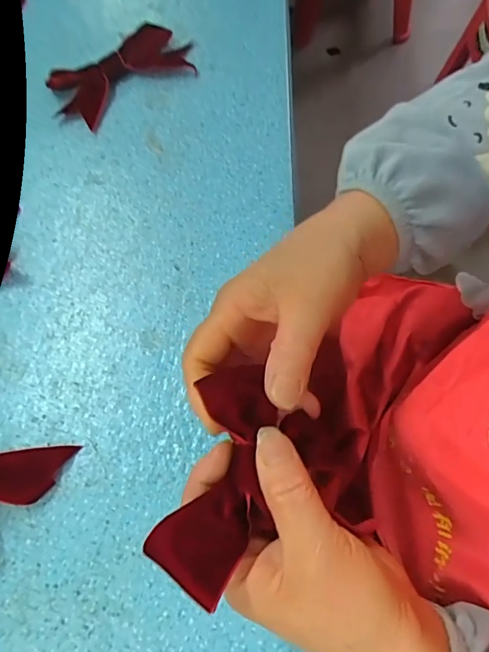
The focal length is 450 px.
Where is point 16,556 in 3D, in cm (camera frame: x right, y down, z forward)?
(-14.5, 14.7, 28.7)

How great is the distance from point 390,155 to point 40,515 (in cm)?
31.1

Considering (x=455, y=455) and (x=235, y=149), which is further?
(x=235, y=149)

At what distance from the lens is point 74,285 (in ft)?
1.162

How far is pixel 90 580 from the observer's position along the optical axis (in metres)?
0.280

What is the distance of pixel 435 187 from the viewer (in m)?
0.250

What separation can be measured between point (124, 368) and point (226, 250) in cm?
12.1

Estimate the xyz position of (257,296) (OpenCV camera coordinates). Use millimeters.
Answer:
(7, -15, 235)

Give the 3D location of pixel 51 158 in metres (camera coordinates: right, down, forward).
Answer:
(-0.172, -0.149, 0.401)

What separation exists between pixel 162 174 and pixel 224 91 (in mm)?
104

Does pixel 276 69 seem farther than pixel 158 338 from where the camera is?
Yes

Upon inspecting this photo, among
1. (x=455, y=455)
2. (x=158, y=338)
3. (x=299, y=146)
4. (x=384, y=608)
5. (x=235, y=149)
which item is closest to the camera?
(x=384, y=608)

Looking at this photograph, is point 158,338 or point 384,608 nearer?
point 384,608

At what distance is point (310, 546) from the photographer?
188mm

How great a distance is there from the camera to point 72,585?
0.917ft

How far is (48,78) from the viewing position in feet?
1.358

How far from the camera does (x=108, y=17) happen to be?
46.5 centimetres

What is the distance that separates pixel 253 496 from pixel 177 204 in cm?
25.3

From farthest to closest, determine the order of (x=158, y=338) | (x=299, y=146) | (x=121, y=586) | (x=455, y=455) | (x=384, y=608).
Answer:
(x=299, y=146) > (x=158, y=338) > (x=121, y=586) > (x=455, y=455) > (x=384, y=608)

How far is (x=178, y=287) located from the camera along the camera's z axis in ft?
1.149

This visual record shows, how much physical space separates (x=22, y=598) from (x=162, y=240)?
10.30 inches

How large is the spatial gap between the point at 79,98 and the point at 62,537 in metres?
0.367

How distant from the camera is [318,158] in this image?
1.657 m
